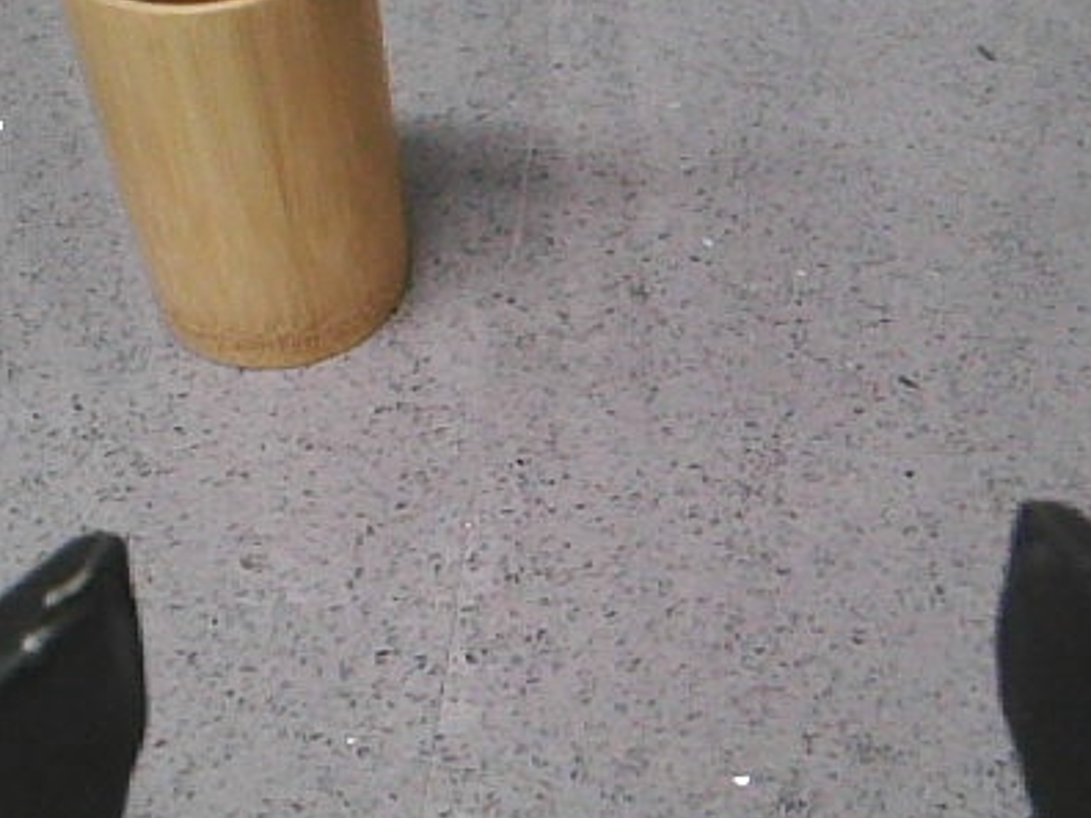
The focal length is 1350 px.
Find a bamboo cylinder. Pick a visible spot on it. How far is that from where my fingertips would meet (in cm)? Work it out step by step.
Where the fingertips would meet: pixel (596, 621), depth ≈ 11.7 cm
Bamboo cylinder: pixel (235, 75), depth ≈ 31.9 cm
Ahead = object depth - fingertip depth = 31.9 - 11.7 = 20.2 cm
Right of the fingertips ≈ -8.0 cm
Down from the fingertips ≈ -7.3 cm
Distance = √(ahead² + right² + down²) = √(20.2² + (-8.0)² + (-7.3)²) = 22.9 cm
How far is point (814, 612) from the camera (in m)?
0.341
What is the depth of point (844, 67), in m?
0.504
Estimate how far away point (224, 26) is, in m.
0.311
